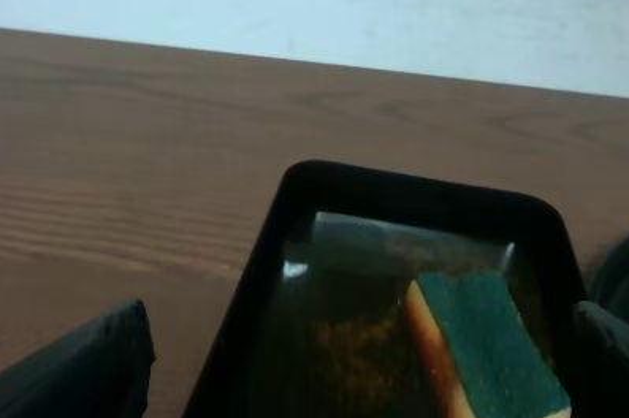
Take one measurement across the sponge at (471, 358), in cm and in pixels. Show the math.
Real size ≈ 5.3 cm
Opposite edges: (430, 374), (529, 338)
Size in the image = sqrt((529 - 430)^2 + (374 - 338)^2) = 105 px
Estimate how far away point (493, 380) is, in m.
0.24
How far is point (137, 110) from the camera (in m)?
0.47
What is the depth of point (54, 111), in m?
0.45
